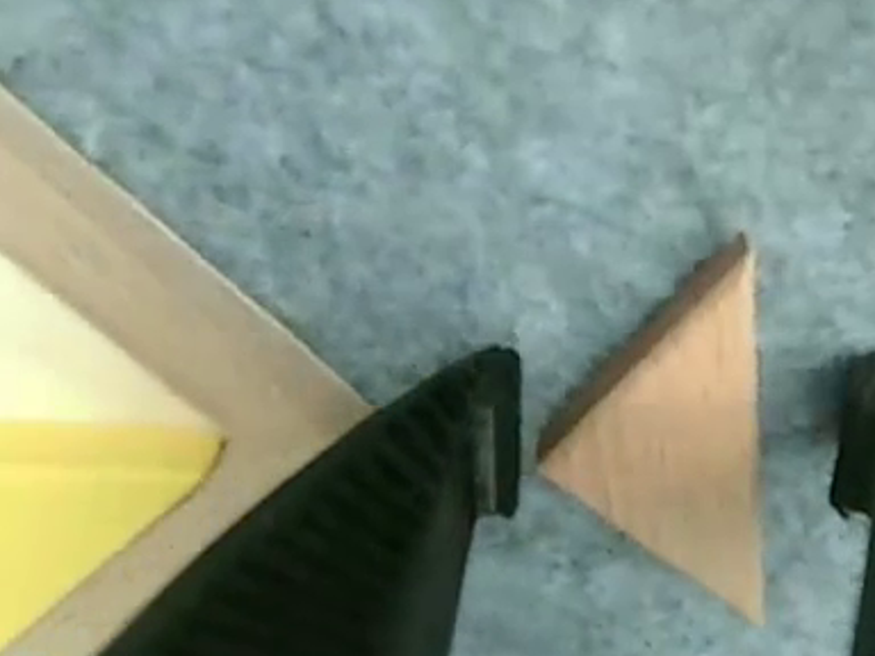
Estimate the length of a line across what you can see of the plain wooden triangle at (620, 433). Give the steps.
Real size: about 2.4 cm
Opposite edges: (542, 435), (759, 430)
Size in pixels = sqrt((759 - 542)^2 + (435 - 430)^2) = 217 px
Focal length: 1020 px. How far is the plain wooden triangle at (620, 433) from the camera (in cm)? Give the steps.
Depth = focal length * real size / size in pixels = 1020 * 2.4 / 217 = 11.3 cm
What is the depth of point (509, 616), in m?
0.13
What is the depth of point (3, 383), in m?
0.12
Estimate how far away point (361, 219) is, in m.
0.11
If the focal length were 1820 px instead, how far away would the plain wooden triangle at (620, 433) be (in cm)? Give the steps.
Depth = focal length * real size / size in pixels = 1820 * 2.4 / 217 = 20.1 cm
